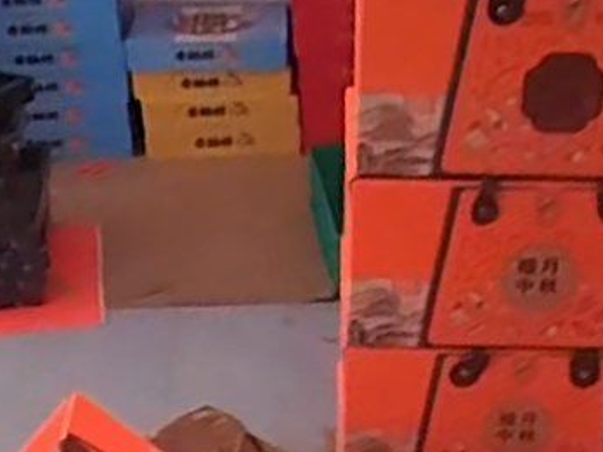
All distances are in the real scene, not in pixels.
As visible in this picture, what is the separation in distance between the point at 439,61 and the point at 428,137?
6.7cm

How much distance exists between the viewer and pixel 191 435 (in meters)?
1.950

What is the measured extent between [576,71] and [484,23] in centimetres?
9.0

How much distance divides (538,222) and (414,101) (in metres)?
0.156

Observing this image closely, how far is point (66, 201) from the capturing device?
9.026 ft

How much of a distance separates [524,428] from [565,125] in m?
0.329

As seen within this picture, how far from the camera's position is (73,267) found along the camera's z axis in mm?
2534

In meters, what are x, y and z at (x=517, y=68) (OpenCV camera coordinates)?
(0.181, -0.131, 0.964)

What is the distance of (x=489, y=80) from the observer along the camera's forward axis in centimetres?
97.4

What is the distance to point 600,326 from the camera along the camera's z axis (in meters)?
1.058

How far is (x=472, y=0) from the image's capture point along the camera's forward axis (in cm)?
94.8

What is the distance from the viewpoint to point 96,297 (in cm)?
249.9

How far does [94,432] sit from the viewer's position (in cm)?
113.4

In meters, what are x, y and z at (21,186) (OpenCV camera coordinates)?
(-0.621, -0.087, 2.520)

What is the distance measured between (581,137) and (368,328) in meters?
0.275

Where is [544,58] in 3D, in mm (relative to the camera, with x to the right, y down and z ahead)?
(200, -137, 948)

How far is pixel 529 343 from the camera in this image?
107.7cm
